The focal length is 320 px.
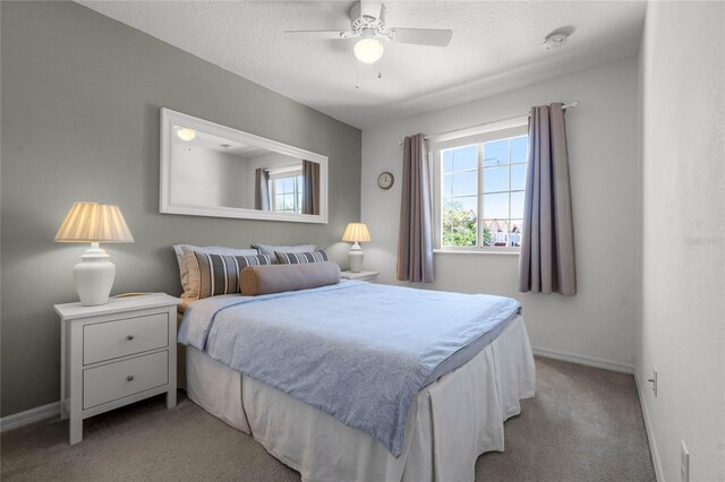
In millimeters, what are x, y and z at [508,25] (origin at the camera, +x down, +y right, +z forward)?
(-1515, 1022, 2281)

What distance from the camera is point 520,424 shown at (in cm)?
188

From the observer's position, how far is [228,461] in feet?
5.16

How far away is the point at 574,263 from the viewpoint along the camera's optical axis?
2.86 m

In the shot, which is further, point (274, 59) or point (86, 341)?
point (274, 59)

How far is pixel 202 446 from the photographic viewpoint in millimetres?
1685

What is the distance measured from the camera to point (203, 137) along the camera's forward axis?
273 centimetres

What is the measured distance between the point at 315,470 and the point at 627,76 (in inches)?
140

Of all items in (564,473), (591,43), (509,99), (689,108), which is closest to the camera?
(689,108)

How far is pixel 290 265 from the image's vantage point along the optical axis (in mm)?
2580

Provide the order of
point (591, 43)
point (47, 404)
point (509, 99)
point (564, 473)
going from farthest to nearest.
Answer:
point (509, 99)
point (591, 43)
point (47, 404)
point (564, 473)

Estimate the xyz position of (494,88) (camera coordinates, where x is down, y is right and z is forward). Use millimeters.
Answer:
(-1507, 1305, 3213)

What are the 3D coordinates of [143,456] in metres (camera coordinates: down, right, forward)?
(1.07, -1.08, 1.60)

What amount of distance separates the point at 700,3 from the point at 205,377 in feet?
8.86

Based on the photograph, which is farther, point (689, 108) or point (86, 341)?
point (86, 341)

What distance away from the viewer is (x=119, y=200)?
2.27 m

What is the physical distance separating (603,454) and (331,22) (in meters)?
3.03

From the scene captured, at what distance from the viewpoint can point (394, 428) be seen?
3.63 feet

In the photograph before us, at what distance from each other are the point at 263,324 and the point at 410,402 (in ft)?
3.00

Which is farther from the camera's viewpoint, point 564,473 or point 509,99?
point 509,99

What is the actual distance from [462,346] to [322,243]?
8.76 feet

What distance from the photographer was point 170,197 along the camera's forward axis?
2516 mm

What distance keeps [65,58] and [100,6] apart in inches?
16.7
